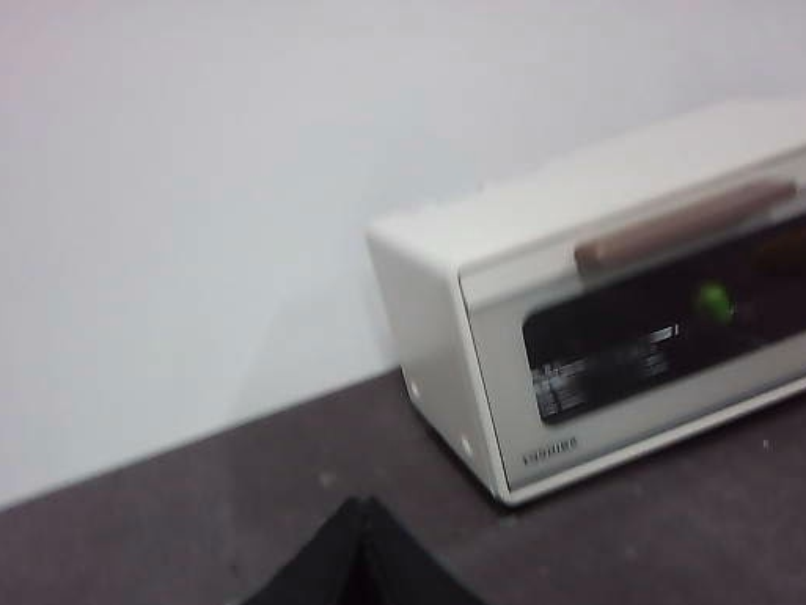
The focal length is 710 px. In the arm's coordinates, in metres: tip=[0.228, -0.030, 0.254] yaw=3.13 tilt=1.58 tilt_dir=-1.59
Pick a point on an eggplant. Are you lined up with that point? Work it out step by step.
Eggplant: pixel (710, 300)
Spot straight below the gripper: below the picture
Gap right in the picture ≈ 0.215 m
Gap up in the picture ≈ 0.366 m
Picture right, in the arm's axes = (cos(yaw), sin(yaw)) = (cos(3.13), sin(3.13)) = (-1.000, 0.012)
Picture up, in the arm's axes = (-sin(yaw), cos(yaw)) = (-0.012, -1.000)
Move = gap right × picture right + gap up × picture up = 0.215 × (-1.000, 0.012) + 0.366 × (-0.012, -1.000) = (-0.219, -0.363) m
New position = tip + move = (0.228, -0.030) + (-0.219, -0.363) = (0.009, -0.393) m
Distance to move = √((-0.219)² + (-0.363)²) = 0.424 m
Lined up (within 0.02 m)? 0.424 ≥ 0.02, so no
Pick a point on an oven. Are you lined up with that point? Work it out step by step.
Oven: pixel (632, 300)
Spot straight below the gripper: below the picture
Gap right in the picture ≈ 0.160 m
Gap up in the picture ≈ 0.350 m
Picture right, in the arm's axes = (cos(yaw), sin(yaw)) = (cos(3.13), sin(3.13)) = (-1.000, 0.012)
Picture up, in the arm's axes = (-sin(yaw), cos(yaw)) = (-0.012, -1.000)
Move = gap right × picture right + gap up × picture up = 0.160 × (-1.000, 0.012) + 0.350 × (-0.012, -1.000) = (-0.164, -0.348) m
New position = tip + move = (0.228, -0.030) + (-0.164, -0.348) = (0.064, -0.378) m
Distance to move = √((-0.164)² + (-0.348)²) = 0.385 m
Lined up (within 0.02 m)? 0.385 ≥ 0.02, so no
